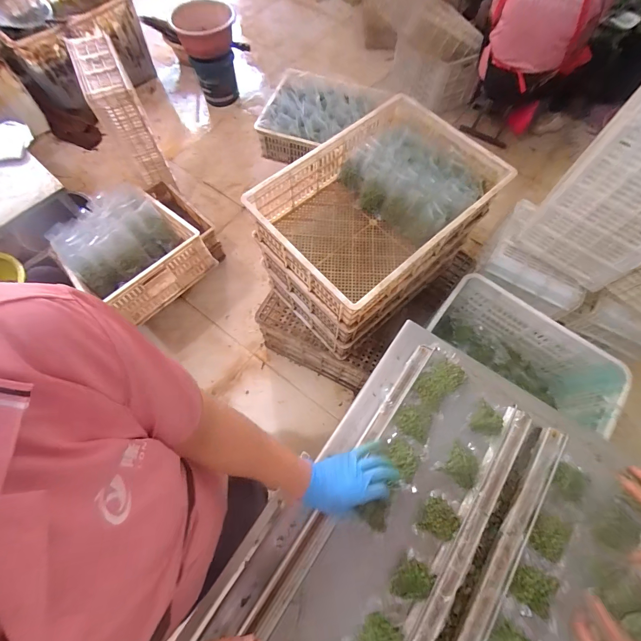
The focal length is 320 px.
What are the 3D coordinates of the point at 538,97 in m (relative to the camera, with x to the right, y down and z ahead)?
(1.255, -1.284, 1.872)

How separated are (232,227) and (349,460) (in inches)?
68.51

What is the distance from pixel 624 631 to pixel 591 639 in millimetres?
47

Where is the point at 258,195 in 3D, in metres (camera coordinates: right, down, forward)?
(-0.177, -0.361, 0.935)

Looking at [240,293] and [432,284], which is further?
[240,293]

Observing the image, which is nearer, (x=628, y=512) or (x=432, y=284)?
(x=628, y=512)

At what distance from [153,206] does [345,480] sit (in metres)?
1.45

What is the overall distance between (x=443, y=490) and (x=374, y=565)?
6.91 inches

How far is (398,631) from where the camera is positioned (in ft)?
1.73

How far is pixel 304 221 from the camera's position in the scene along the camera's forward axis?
42.58 inches

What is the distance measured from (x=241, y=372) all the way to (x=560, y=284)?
4.367ft

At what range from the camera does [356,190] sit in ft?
3.51

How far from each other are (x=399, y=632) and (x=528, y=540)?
0.878ft

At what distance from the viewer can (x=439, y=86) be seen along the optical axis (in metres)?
2.08

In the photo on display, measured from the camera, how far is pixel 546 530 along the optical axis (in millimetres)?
576

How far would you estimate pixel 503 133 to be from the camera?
212.2cm

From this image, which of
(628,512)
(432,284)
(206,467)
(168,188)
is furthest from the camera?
(168,188)

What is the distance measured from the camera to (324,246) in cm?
104.0

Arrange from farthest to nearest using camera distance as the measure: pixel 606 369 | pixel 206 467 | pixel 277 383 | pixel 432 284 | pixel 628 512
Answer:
pixel 277 383 > pixel 432 284 > pixel 606 369 > pixel 628 512 > pixel 206 467

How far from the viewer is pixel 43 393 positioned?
19.7 cm

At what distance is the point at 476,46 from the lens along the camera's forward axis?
2.06m

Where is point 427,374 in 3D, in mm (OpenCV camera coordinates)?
(225, 113, 684)

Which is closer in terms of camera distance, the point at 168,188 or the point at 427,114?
the point at 427,114
